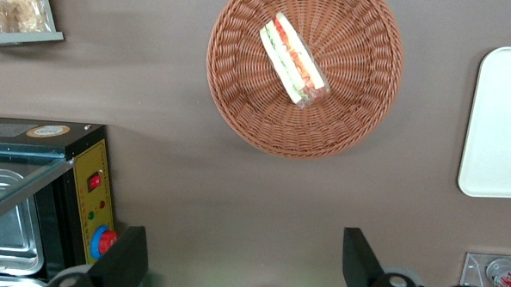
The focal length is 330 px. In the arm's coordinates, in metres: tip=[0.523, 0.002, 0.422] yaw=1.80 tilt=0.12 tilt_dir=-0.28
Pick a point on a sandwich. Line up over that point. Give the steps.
Sandwich: at (292, 61)
Going straight down, the gripper lands at: (278, 90)
Error right in the picture ≈ 0.023 m
Error up in the picture ≈ 0.056 m
Picture right, in the arm's axes = (cos(yaw), sin(yaw)) = (cos(1.80), sin(1.80)) = (-0.227, 0.974)
Picture up, in the arm's axes = (-sin(yaw), cos(yaw)) = (-0.974, -0.227)
Move = error right × picture right + error up × picture up = 0.023 × (-0.227, 0.974) + 0.056 × (-0.974, -0.227) = (-0.060, 0.010) m
Goal = tip + move = (0.523, 0.002) + (-0.060, 0.010) = (0.463, 0.012) m
Length of the move = √((-0.060)² + 0.010²) = 0.061 m
Already lined up (within 0.02 m)? 0.061 ≥ 0.02, so no
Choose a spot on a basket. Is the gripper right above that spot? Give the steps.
Basket: at (355, 103)
Going straight down, the gripper lands at: (278, 90)
Error right in the picture ≈ 0.128 m
Error up in the picture ≈ -0.021 m
Picture right, in the arm's axes = (cos(yaw), sin(yaw)) = (cos(1.80), sin(1.80)) = (-0.227, 0.974)
Picture up, in the arm's axes = (-sin(yaw), cos(yaw)) = (-0.974, -0.227)
Move = error right × picture right + error up × picture up = 0.128 × (-0.227, 0.974) + (-0.021) × (-0.974, -0.227) = (-0.009, 0.129) m
Goal = tip + move = (0.523, 0.002) + (-0.009, 0.129) = (0.514, 0.131) m
Length of the move = √((-0.009)² + 0.129²) = 0.129 m
Lined up (within 0.02 m)? 0.129 ≥ 0.02, so no
